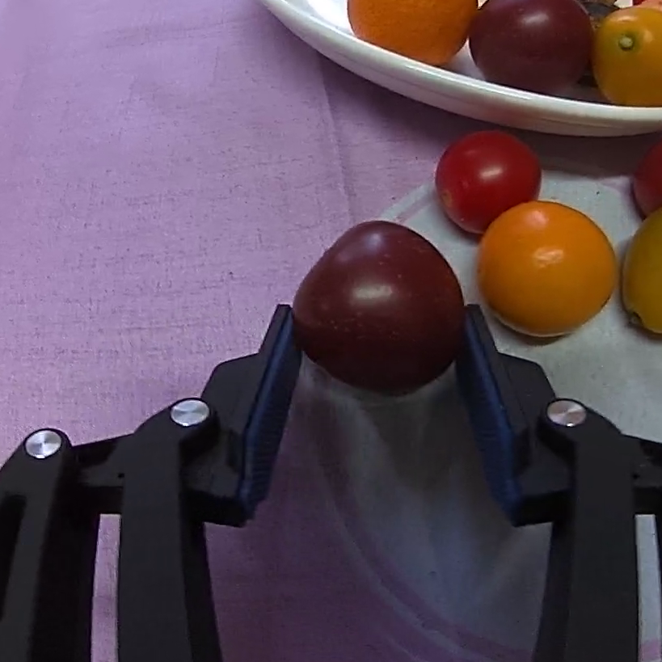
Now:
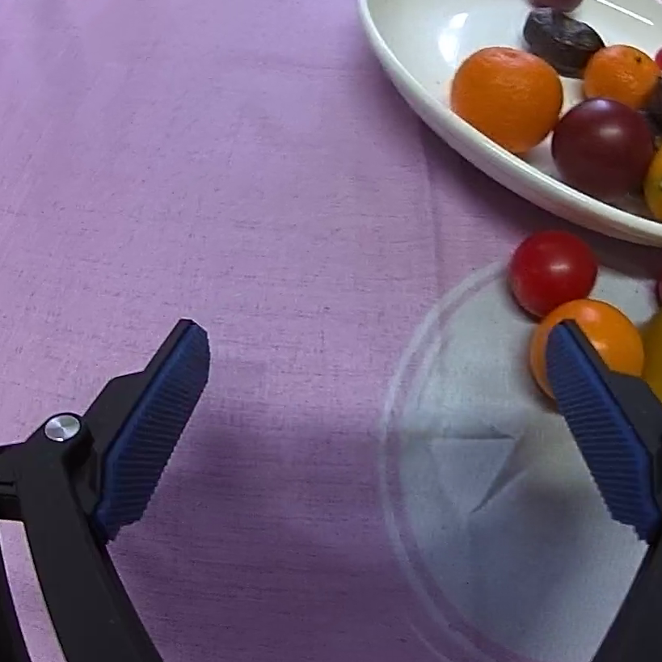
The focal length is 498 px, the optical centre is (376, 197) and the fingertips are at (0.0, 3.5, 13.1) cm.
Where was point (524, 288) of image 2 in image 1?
[455, 204]
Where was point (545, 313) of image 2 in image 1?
[484, 228]
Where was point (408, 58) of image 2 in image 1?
out of view
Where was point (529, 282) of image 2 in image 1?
[459, 196]
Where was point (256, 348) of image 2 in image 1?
[161, 332]
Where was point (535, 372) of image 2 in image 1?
[484, 300]
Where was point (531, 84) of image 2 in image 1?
out of view
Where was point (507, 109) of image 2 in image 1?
[411, 17]
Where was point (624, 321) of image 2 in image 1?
[580, 225]
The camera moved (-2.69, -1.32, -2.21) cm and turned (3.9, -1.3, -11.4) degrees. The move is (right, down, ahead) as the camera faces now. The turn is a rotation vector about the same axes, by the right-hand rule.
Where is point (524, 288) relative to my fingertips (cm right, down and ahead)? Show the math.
In image 1: (455, 204)
Lens distortion: too large to triangulate
Estimated depth ≈ 15.4 cm
Right of the camera ≈ 4.8 cm
Down from the camera ≈ 2.9 cm
Offset = (right, down, depth) − fingertips = (4.8, 2.9, 15.4) − (0.0, 3.5, 13.1) = (4.8, -0.6, 2.3) cm
Is that point where the fingertips would close? no
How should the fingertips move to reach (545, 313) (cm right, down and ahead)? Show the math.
In image 1: (484, 228)
Lens distortion: too large to triangulate
Estimated depth ≈ 15.3 cm
Right of the camera ≈ 5.5 cm
Down from the camera ≈ 3.8 cm
Offset = (right, down, depth) − fingertips = (5.5, 3.8, 15.3) − (0.0, 3.5, 13.1) = (5.5, 0.3, 2.2) cm
Is that point where the fingertips would close? no
